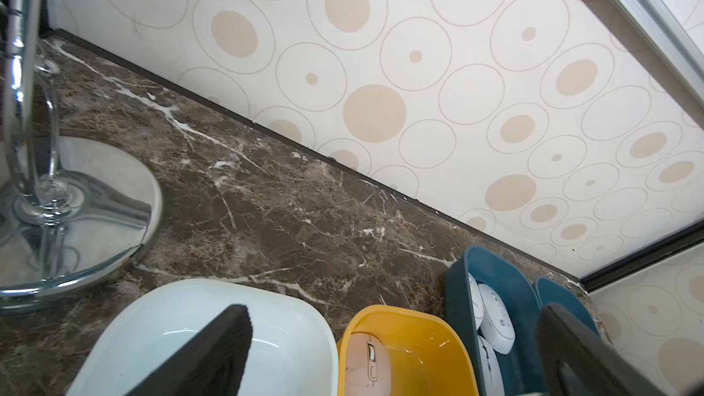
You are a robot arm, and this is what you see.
Image up/down needed from the tool axis for the white mouse at (496, 326) - Down.
hand lateral shift for the white mouse at (496, 326) - Right: 0.16 m.
the white mouse at (496, 326) forward separation from the gripper tips along the gripper's pointing direction - 0.22 m.
